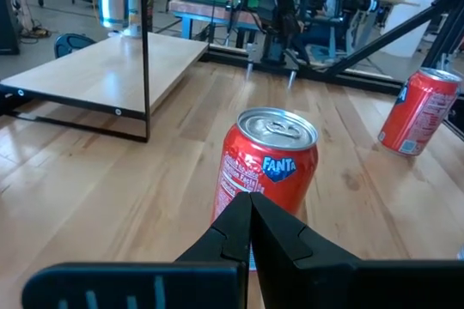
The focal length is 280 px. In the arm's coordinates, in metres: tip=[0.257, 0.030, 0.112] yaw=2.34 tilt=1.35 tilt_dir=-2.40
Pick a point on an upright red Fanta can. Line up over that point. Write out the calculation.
Upright red Fanta can: pixel (271, 163)
Where the gripper would land: below the image
Gap right in the image ≈ 0.020 m
Gap up in the image ≈ 0.056 m
Image right, in the arm's axes = (cos(yaw), sin(yaw)) = (cos(2.34), sin(2.34)) = (-0.696, 0.718)
Image up, in the arm's axes = (-sin(yaw), cos(yaw)) = (-0.718, -0.696)
Move = gap right × image right + gap up × image up = 0.020 × (-0.696, 0.718) + 0.056 × (-0.718, -0.696) = (-0.054, -0.025) m
New position = tip + move = (0.257, 0.030) + (-0.054, -0.025) = (0.203, 0.005) m
Length of the move = √((-0.054)² + (-0.025)²) = 0.060 m
Lined up before the move (within 0.02 m)? 0.060 ≥ 0.02, so no
